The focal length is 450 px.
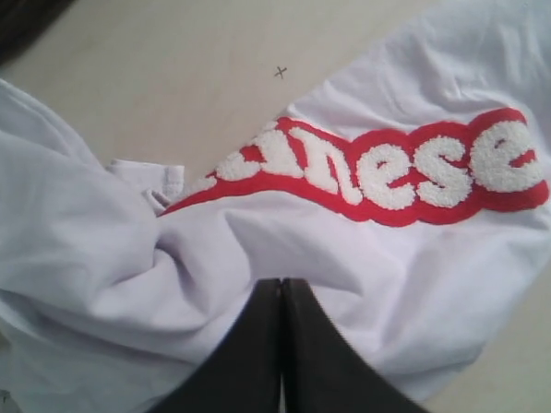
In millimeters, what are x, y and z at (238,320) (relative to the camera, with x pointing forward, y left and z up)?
(94, 8, -23)

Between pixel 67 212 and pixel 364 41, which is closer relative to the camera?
pixel 67 212

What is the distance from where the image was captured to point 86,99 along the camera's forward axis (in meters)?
0.311

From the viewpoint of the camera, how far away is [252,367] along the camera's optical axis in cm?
7.7

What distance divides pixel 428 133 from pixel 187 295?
186mm

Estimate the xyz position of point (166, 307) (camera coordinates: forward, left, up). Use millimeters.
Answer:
(188, 44, -41)

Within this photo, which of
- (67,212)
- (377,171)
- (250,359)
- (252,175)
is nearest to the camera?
(250,359)

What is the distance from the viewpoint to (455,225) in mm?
279

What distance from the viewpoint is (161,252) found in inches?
8.00

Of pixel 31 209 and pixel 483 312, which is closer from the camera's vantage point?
pixel 31 209

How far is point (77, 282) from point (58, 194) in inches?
1.28

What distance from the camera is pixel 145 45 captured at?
1.026 ft

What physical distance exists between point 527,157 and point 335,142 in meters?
0.116

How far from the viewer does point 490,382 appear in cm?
29.3

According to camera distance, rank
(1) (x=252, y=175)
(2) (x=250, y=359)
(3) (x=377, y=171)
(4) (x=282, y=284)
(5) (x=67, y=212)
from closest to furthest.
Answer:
(2) (x=250, y=359)
(4) (x=282, y=284)
(5) (x=67, y=212)
(1) (x=252, y=175)
(3) (x=377, y=171)

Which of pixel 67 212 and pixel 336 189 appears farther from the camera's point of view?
pixel 336 189

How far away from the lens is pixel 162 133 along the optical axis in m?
0.308

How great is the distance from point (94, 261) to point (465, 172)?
22.2 centimetres

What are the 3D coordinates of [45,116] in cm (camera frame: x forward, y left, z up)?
(18.5, 9.3, 3.6)

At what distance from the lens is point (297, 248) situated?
22.1cm

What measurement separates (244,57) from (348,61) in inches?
2.82

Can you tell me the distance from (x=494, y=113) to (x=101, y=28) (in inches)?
10.57

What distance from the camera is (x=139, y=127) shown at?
309 mm
